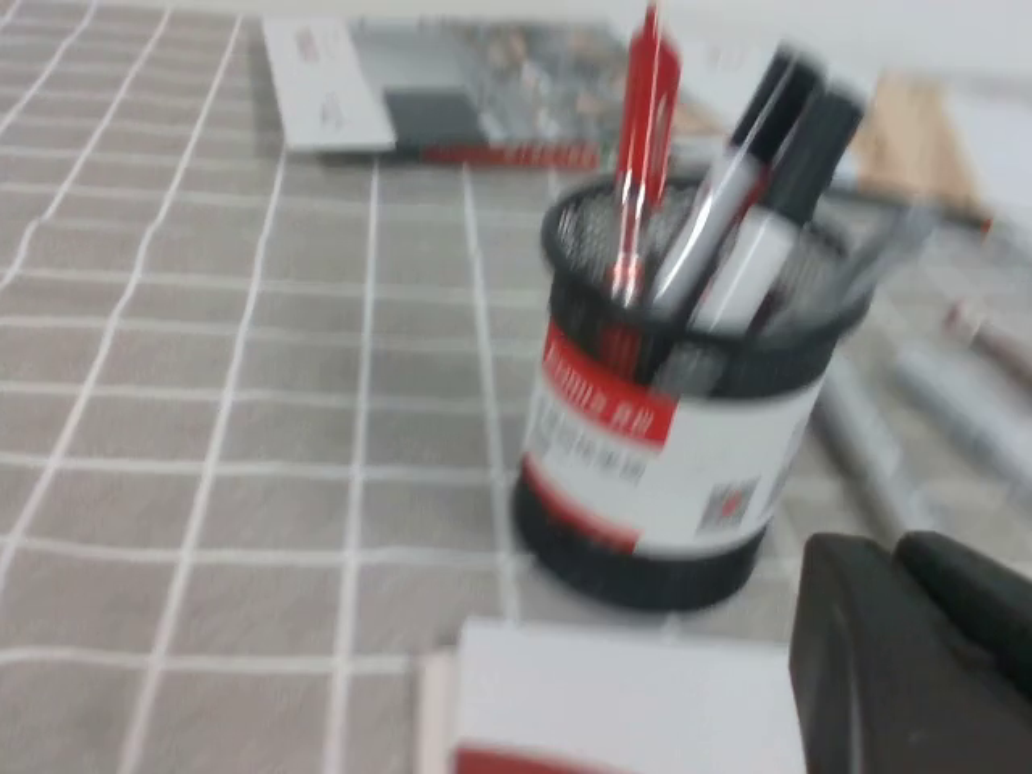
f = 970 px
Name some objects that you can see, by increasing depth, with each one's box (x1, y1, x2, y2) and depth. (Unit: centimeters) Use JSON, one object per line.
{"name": "gray pen", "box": [769, 205, 942, 327], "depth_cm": 23.6}
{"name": "black mesh pen holder", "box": [513, 181, 869, 611], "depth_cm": 26.3}
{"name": "red pen", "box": [610, 3, 680, 306], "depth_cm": 28.4}
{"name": "gray pen", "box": [814, 355, 942, 545], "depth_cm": 36.6}
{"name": "gray pen", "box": [895, 347, 1032, 498], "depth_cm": 37.1}
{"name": "red pen", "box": [945, 302, 1032, 393], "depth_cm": 46.1}

